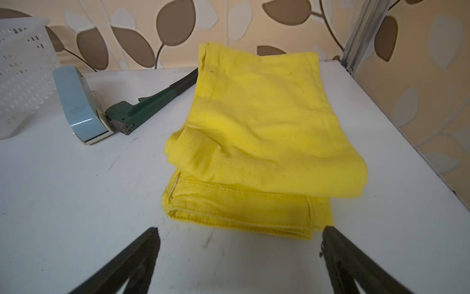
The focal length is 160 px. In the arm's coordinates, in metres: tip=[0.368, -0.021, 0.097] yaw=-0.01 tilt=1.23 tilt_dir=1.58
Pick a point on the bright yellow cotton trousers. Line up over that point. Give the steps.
Bright yellow cotton trousers: at (263, 155)
Where the gripper would land: (241, 267)
Error right in the image ≈ 0.029 m
Error up in the image ≈ 0.108 m
Image right, in the arm's axes = (cos(yaw), sin(yaw)) = (cos(-0.01), sin(-0.01)) = (1.000, -0.010)
Image up, in the arm's axes = (-sin(yaw), cos(yaw)) = (0.010, 1.000)
Move = error right * image right + error up * image up = 0.029 * (1.000, -0.010) + 0.108 * (0.010, 1.000) = (0.030, 0.108) m
Goal = tip + move = (0.368, -0.021) + (0.030, 0.108) = (0.398, 0.087) m
Length of the move = sqrt(0.030^2 + 0.108^2) = 0.112 m
Already lined up (within 0.02 m)? 0.112 >= 0.02, so no
